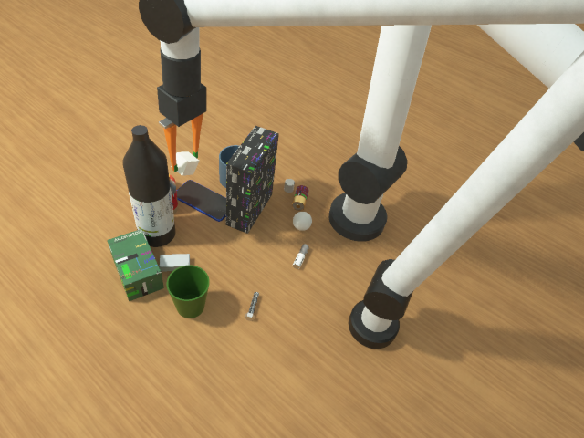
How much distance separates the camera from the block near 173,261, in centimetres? 104.0 cm
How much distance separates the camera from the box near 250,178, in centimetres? 99.8 cm
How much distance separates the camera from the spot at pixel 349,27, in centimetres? 187.6 cm
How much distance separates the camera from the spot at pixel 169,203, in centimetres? 101.4 cm
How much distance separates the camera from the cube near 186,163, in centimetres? 90.8 cm
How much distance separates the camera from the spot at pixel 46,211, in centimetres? 111.6 cm
